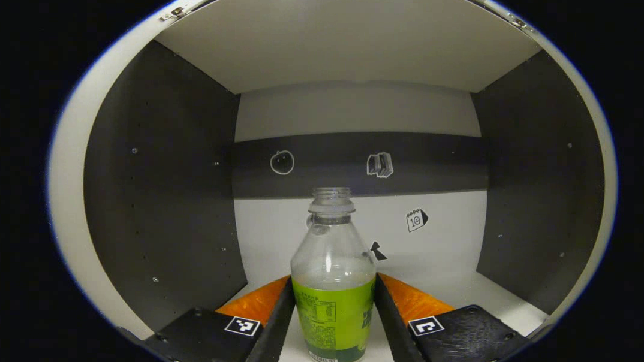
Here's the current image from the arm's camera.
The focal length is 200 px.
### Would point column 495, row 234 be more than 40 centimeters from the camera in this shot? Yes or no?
No

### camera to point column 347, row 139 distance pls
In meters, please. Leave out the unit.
0.294

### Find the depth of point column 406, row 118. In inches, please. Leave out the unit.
11.4

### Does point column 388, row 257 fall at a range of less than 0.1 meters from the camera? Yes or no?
No

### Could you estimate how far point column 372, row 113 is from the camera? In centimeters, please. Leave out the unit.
29.3

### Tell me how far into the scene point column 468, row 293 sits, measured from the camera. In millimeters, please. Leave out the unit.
205

